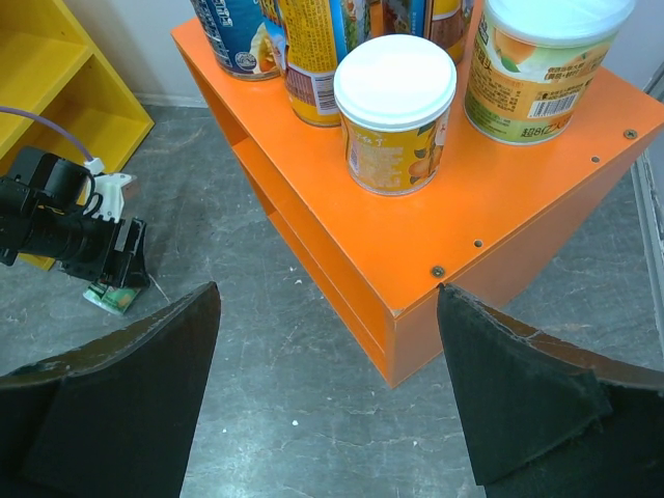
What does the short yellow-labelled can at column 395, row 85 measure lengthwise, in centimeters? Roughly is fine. 9 centimetres
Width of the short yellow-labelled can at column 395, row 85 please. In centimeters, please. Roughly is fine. 6 centimetres
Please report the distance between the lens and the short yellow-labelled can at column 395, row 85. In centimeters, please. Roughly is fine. 21 centimetres
